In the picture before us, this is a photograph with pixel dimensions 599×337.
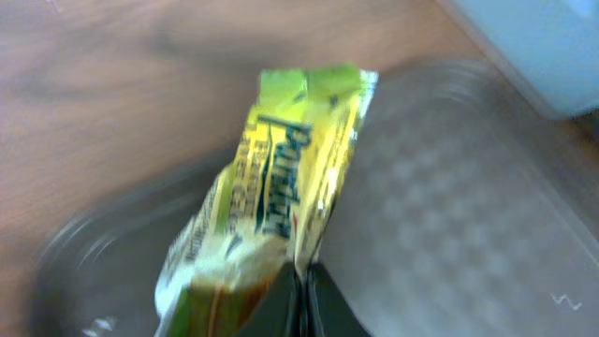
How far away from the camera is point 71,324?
155 mm

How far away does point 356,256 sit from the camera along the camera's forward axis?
0.563 ft

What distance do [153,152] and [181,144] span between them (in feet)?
0.059

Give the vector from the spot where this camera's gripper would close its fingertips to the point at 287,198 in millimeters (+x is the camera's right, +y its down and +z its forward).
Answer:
(-3, -24, 2)

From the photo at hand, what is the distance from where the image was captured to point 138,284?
165 millimetres

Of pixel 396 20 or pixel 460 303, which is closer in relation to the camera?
pixel 460 303

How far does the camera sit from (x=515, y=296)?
16.6 centimetres

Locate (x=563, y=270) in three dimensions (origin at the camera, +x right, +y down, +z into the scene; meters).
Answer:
(0.149, 0.057, 0.171)

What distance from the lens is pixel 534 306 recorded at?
0.540 ft

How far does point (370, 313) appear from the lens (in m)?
0.162

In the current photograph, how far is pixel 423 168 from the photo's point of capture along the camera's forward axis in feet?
0.622

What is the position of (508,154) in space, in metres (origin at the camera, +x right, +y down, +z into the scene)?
(0.133, -0.009, 0.193)

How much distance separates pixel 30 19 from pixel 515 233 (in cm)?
36.3

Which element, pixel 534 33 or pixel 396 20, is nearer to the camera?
pixel 534 33

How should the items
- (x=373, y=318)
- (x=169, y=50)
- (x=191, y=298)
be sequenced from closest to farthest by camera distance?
1. (x=191, y=298)
2. (x=373, y=318)
3. (x=169, y=50)

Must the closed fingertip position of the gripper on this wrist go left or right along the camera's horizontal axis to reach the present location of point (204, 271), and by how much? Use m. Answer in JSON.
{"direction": "left", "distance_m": 0.029}

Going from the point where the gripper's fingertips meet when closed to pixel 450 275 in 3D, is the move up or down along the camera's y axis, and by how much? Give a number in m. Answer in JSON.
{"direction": "down", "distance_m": 0.026}

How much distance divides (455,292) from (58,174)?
0.805ft

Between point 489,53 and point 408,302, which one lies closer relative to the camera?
point 408,302

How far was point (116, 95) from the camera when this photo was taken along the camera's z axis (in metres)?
0.205

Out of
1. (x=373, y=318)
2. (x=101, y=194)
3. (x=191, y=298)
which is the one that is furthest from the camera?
(x=101, y=194)

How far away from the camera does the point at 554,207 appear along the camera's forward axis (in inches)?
7.18

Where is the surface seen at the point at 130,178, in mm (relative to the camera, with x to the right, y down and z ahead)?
(-105, 6, 186)

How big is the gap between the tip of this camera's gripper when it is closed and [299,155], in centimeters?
3.8

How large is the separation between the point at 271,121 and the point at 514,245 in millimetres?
163

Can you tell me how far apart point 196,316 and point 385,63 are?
19.8 centimetres
